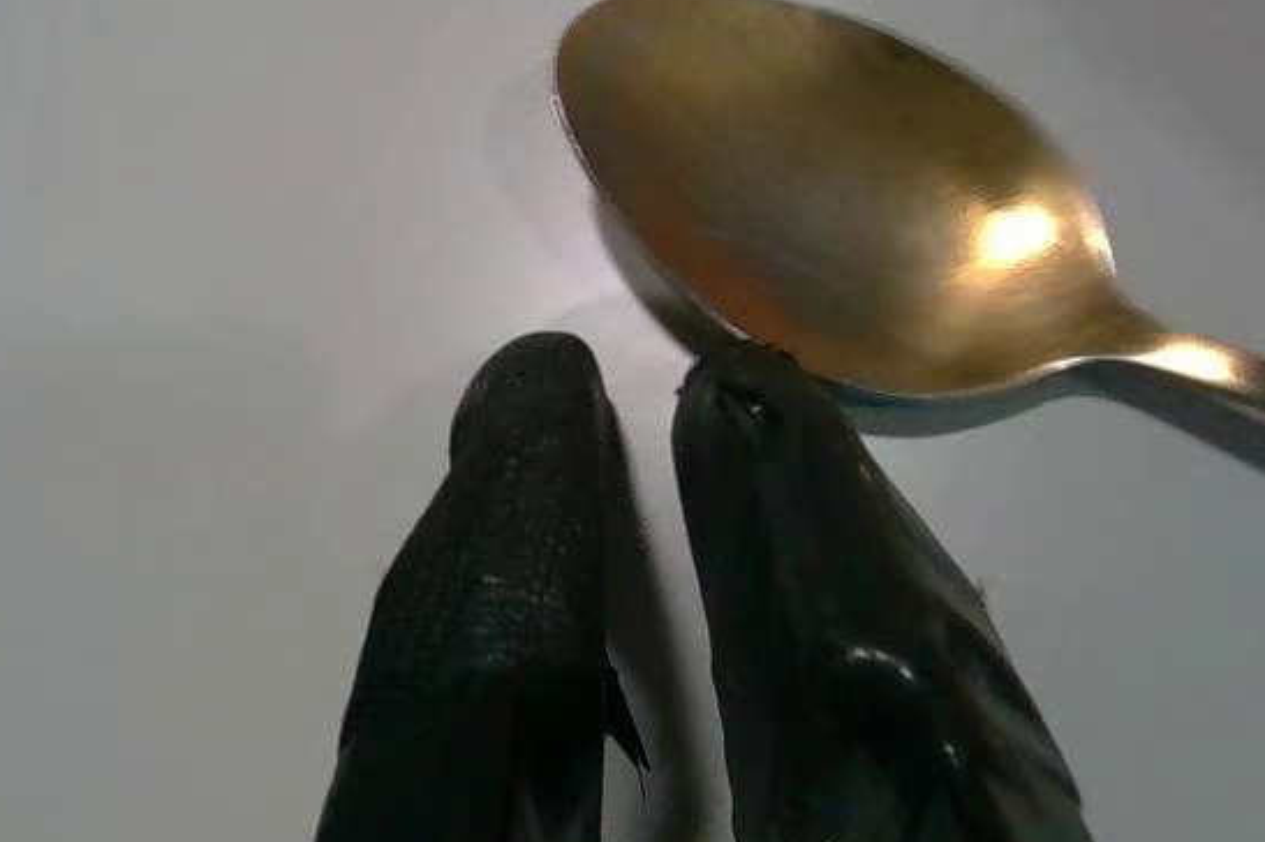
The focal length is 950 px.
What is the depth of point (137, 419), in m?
0.114
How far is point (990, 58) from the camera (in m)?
0.116
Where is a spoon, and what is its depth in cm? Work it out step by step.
Position in the image: (852, 202)
Edges: (563, 44), (1174, 376)
Size in the image = √((1174 − 563)² + (376 − 44)²) = 695 px
True size ≈ 7.7 cm
Depth = focal length × true size ÷ size in the image = 950 × 7.7 ÷ 695 = 10.5 cm
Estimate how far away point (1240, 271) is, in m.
0.102
